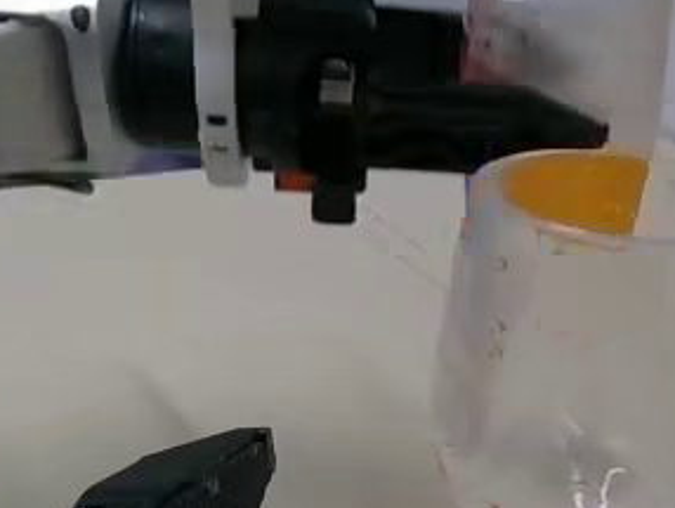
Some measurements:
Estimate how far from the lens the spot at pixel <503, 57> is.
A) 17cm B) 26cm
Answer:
B
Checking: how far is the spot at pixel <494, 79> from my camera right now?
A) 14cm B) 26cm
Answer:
B
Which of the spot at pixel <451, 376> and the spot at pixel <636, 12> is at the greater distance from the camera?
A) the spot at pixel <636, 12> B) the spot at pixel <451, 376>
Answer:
A
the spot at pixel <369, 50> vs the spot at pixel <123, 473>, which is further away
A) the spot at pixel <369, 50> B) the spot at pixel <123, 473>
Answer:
A
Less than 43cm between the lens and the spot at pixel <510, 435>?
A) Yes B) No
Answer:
A
